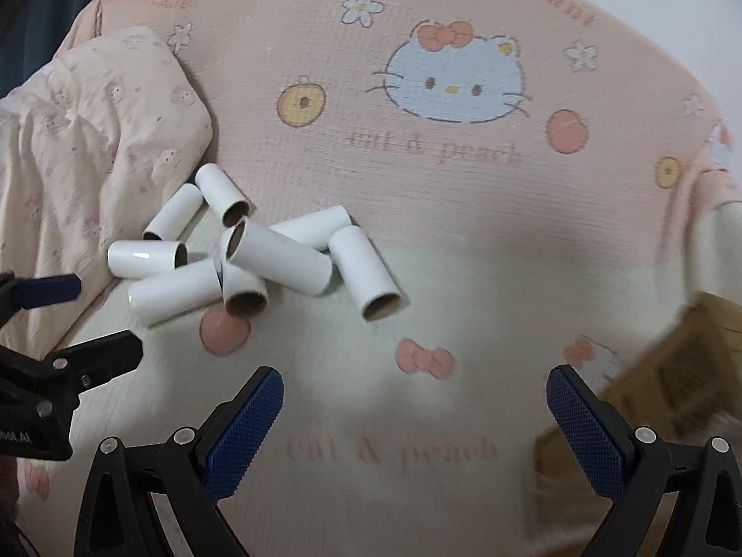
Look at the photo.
Operator: Give me a length estimate for the white cardboard tube located at (x=369, y=283). Report lengths in m.
Robot: 0.098
Operator: For this image, determine the depth of the white cardboard tube located at (x=369, y=283). Report lengths in m.
Robot: 0.289
Operator: Give me the width of the white cardboard tube located at (x=369, y=283), please. Report lengths in m.
Robot: 0.042
Operator: In this picture, how far from the camera is the roll located at (x=224, y=197), in m?
Robot: 0.321
